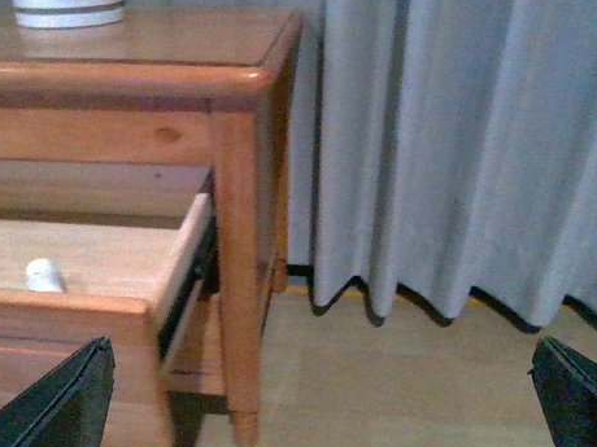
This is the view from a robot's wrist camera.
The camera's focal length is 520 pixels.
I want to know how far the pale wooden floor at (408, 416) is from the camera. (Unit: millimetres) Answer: 750 mm.
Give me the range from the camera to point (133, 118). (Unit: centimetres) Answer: 45.6 cm.
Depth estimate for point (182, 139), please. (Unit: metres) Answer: 0.466 m.
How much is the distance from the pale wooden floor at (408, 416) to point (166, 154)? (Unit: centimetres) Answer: 52.4 cm.
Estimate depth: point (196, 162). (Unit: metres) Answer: 0.477 m.
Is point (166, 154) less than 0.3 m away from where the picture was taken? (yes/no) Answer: No.
